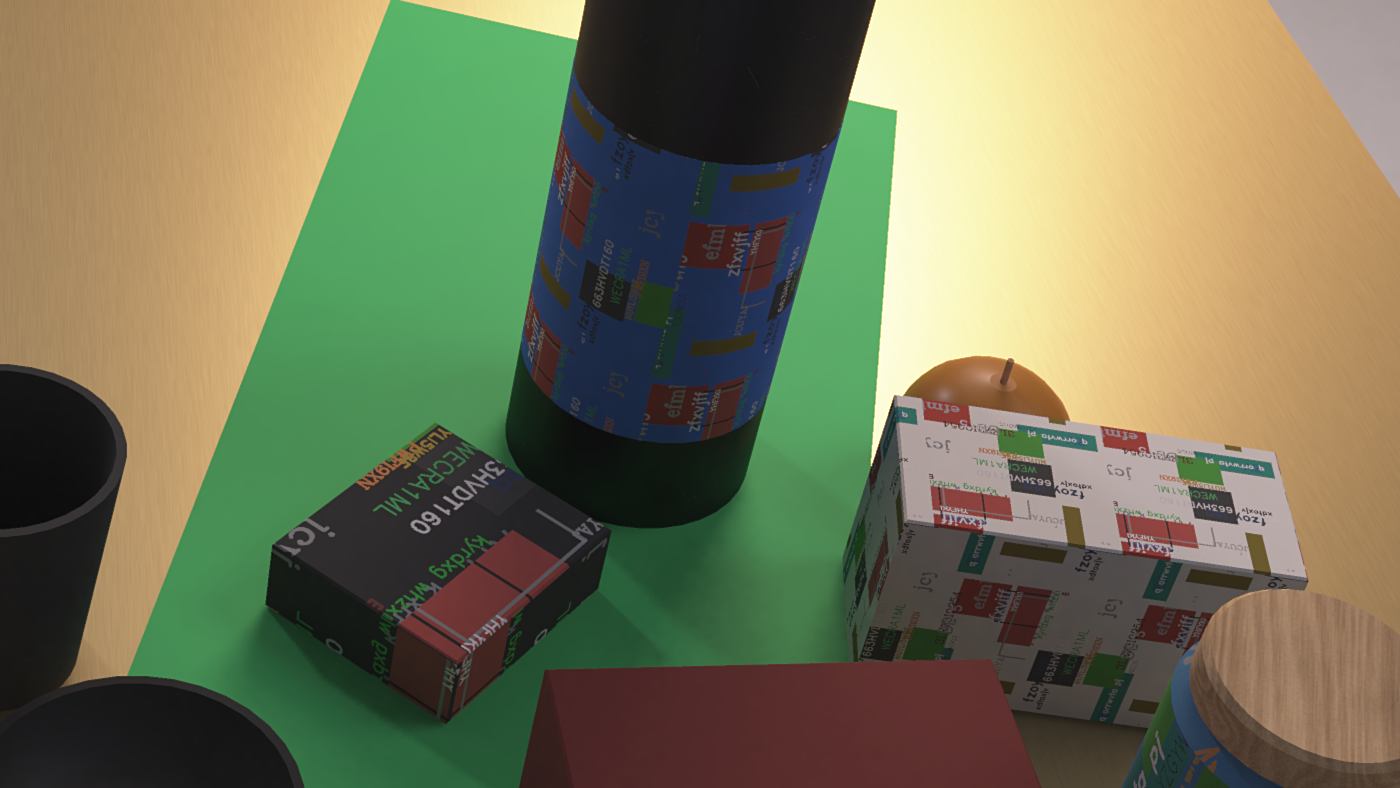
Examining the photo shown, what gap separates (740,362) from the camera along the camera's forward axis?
0.830 m

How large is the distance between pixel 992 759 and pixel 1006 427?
0.484 ft

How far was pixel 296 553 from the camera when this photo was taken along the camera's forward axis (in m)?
0.786

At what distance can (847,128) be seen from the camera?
108.3cm

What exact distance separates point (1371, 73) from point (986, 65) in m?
1.613

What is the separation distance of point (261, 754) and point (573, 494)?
16.7 cm

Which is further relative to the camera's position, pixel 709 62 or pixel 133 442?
pixel 133 442

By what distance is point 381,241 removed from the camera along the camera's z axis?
3.153 ft

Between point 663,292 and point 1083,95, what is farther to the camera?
point 1083,95

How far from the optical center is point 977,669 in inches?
28.97

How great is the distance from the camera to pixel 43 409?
75.0 cm

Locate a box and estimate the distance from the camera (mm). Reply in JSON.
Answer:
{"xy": [1057, 552], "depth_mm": 787}

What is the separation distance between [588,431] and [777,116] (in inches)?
5.54

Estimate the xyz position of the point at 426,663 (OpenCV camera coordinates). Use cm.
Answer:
(-8.4, 8.3, 77.2)

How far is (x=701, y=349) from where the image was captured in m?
0.817

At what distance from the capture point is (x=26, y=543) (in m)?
0.697

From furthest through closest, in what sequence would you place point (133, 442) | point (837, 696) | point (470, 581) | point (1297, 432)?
point (1297, 432) → point (133, 442) → point (470, 581) → point (837, 696)

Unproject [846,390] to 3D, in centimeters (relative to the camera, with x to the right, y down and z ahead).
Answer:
(5.5, -0.1, 94.6)
